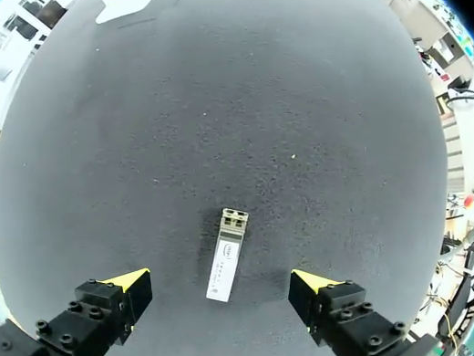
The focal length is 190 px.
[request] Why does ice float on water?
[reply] Ice floats because it is less dense than liquid water.
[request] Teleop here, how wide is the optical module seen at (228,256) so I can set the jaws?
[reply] Approx. 1.4 centimeters
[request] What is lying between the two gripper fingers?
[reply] It is a small metal module with a white label, which looks like an optical transceiver.
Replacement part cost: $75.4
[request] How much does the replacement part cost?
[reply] $75.4
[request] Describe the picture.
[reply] A wide-angle view shows a small silver module with a white label on a dark grey surface, with black and yellow gripper fingers on either side and a cluttered room at the edges.
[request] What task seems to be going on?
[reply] Picking up a small module
